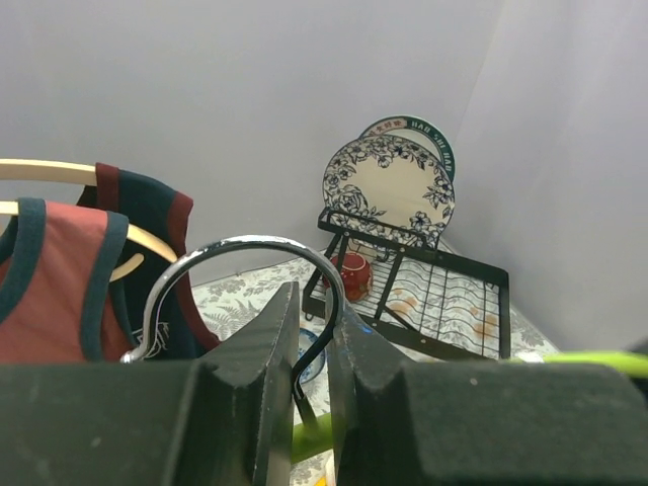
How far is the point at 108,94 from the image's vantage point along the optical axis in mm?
584

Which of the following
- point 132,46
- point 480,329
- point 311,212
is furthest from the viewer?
point 311,212

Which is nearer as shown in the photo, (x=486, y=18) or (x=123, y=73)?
(x=123, y=73)

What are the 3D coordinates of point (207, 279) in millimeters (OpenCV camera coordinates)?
(-243, 74, 886)

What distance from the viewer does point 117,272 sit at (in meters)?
0.354

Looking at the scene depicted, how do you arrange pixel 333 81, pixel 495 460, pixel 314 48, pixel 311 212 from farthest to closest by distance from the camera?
pixel 311 212 → pixel 333 81 → pixel 314 48 → pixel 495 460

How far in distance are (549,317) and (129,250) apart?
86.1cm

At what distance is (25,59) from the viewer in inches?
20.26

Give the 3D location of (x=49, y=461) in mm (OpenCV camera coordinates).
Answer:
(-20, 16, 29)

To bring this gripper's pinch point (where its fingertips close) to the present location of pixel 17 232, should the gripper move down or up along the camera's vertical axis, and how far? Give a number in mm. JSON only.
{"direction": "up", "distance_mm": 29}

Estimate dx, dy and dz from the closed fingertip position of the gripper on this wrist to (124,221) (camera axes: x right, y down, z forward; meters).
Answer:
(-0.157, -0.039, 0.176)

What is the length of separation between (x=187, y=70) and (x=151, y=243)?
0.383 m

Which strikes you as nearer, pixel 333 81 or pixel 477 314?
pixel 333 81

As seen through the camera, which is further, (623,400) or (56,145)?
(56,145)

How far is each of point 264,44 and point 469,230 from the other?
0.677 meters

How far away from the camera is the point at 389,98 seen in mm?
815

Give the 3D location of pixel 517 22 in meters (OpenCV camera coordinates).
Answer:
(0.389, -0.432, 0.757)

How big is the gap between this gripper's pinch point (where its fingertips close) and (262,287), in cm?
74.8

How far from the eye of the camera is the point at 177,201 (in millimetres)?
349

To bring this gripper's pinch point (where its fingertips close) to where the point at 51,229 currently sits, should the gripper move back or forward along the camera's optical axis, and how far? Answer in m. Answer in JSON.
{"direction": "forward", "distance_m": 0.148}

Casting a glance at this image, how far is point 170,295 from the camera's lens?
1.370 feet

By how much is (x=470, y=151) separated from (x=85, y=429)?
3.380 feet

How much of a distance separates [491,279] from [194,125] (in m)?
0.731

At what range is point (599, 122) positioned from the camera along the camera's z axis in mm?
668

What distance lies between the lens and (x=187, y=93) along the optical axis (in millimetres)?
634

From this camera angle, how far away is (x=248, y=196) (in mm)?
815

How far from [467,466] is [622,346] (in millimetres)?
917
